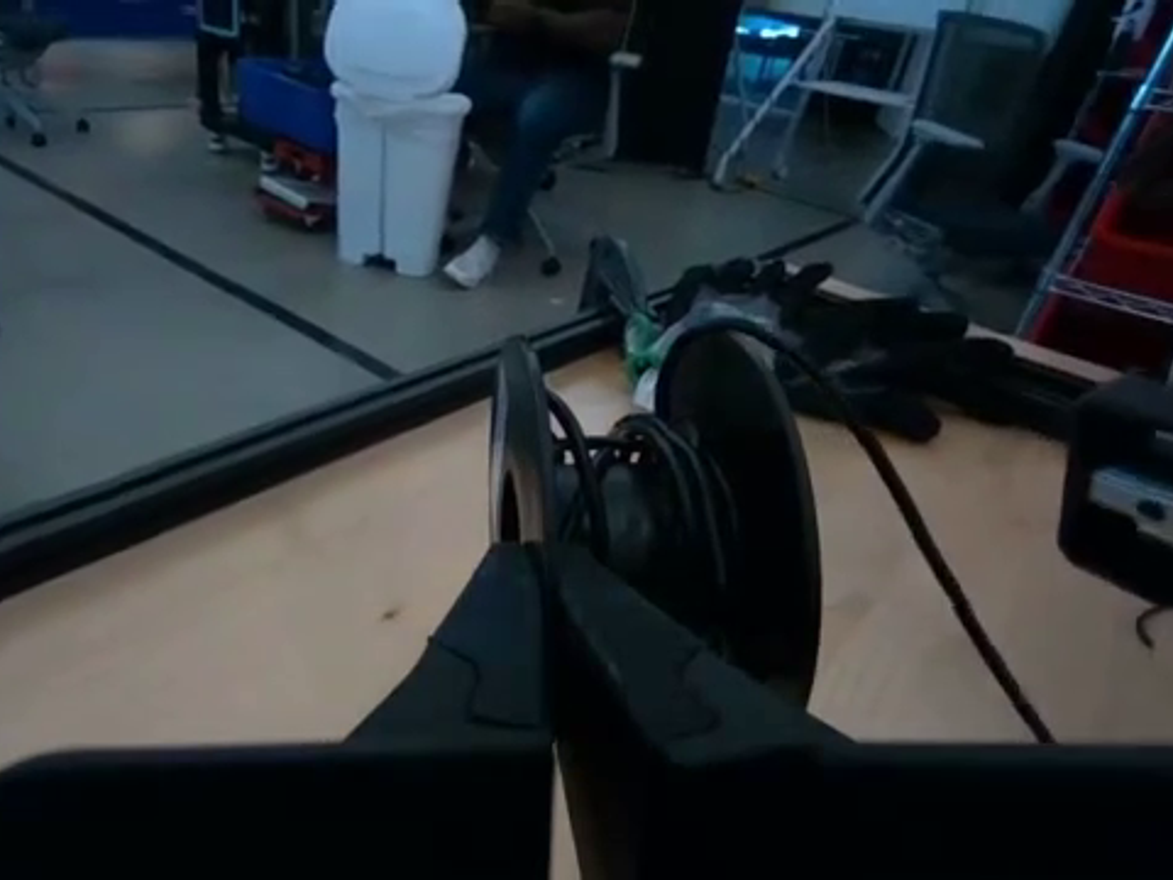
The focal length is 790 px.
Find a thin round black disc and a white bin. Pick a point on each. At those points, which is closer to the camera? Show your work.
Thin round black disc: pixel (756, 460), depth ≈ 13.3 cm
White bin: pixel (399, 135), depth ≈ 258.5 cm
Depths: 13.3 < 258.5
Closer: thin round black disc
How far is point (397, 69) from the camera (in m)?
2.444
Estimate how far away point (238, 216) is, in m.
3.186
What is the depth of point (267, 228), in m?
3.082
